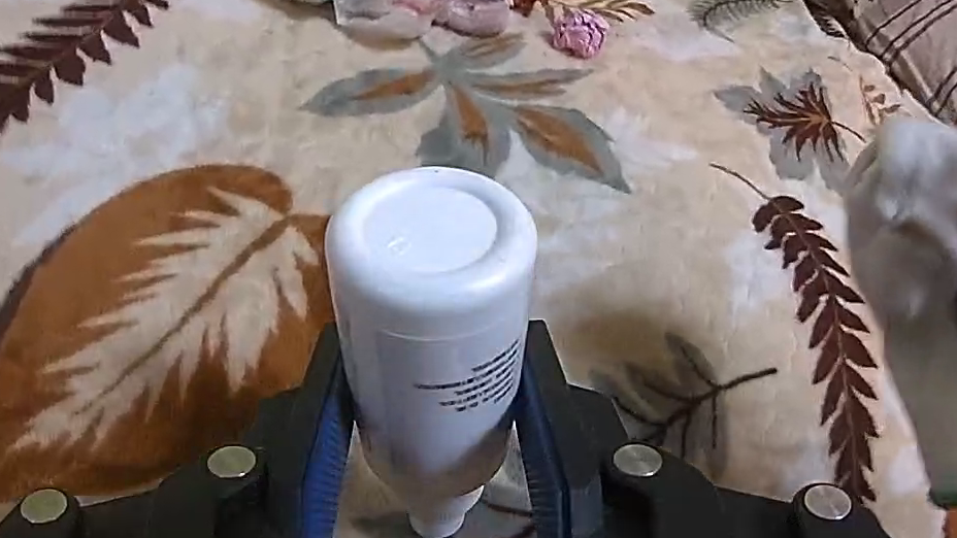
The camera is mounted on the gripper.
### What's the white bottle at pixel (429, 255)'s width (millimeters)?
27

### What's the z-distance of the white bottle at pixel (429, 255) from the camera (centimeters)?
8.2

